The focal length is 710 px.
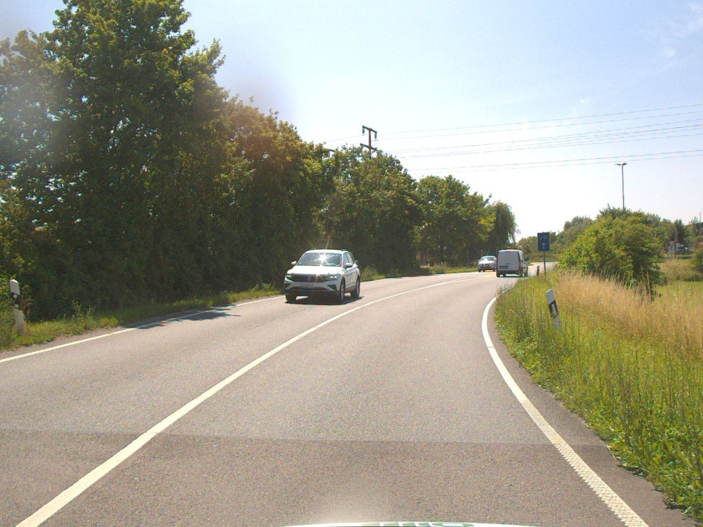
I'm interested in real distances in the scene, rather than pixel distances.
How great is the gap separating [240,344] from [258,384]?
12.6 feet

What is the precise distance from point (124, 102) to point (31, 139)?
4.20 m

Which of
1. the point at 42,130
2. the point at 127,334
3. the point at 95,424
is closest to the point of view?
the point at 95,424

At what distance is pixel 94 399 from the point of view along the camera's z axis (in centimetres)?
775

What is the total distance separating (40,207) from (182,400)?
12351 millimetres

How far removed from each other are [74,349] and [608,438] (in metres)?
8.45

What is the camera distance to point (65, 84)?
59.0ft

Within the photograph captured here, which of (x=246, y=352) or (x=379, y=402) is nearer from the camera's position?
(x=379, y=402)

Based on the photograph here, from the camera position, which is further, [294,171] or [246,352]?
[294,171]

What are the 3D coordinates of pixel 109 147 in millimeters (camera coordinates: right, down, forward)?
(-6358, -2899, 18914)

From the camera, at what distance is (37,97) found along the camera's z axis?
21.1 m

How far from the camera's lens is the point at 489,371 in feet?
32.0

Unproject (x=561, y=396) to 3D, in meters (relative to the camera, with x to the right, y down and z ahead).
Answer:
(2.34, 1.42, 7.83)

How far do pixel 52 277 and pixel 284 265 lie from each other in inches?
638

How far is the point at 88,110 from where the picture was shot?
778 inches

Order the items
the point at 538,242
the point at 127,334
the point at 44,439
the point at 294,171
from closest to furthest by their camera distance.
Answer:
the point at 44,439, the point at 127,334, the point at 294,171, the point at 538,242

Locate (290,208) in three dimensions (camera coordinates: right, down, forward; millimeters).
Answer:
(-3145, -2735, 36922)

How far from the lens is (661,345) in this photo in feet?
32.3

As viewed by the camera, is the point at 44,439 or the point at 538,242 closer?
the point at 44,439

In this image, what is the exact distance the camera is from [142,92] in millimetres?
18712

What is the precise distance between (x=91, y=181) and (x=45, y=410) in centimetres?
1288

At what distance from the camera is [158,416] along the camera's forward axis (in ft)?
22.3

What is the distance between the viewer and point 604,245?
25882 mm
